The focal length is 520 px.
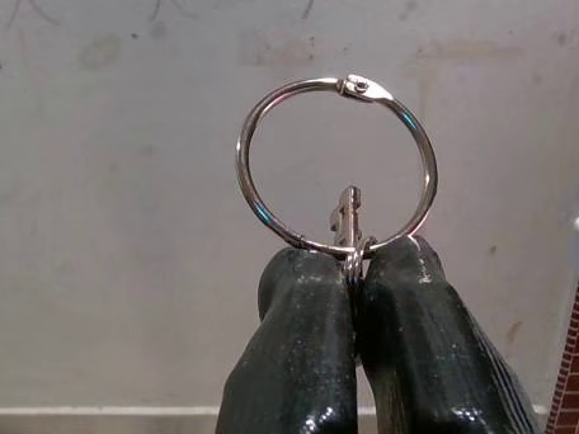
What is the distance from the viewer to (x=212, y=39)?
84.0cm

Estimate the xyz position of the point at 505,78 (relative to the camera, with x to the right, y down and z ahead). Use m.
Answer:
(0.345, -0.221, 0.817)

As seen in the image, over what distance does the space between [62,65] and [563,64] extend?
2.634 ft

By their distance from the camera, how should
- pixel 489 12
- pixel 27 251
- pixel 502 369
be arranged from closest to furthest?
1. pixel 502 369
2. pixel 489 12
3. pixel 27 251

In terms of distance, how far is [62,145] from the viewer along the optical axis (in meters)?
0.918

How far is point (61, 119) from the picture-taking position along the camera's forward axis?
0.903 meters

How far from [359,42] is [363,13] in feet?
0.139

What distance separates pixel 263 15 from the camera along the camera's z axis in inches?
32.30

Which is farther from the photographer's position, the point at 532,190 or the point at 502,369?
the point at 532,190

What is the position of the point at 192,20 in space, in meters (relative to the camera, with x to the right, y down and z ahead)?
(-0.152, -0.307, 0.833)

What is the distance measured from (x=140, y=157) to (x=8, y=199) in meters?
0.270

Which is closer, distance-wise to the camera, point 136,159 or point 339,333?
point 339,333

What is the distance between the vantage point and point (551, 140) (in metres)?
0.839

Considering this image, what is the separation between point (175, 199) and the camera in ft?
3.062

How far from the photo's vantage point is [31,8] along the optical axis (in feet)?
2.782

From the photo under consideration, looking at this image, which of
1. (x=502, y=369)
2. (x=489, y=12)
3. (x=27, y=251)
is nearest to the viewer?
(x=502, y=369)

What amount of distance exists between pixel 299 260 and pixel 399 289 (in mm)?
19

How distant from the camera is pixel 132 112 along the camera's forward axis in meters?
0.887

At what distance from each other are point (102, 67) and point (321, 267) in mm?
880

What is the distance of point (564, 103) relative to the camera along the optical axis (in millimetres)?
819

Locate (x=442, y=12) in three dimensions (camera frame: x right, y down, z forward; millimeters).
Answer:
(235, -315, 799)

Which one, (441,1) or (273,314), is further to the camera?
(441,1)

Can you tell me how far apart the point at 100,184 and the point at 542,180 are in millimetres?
769
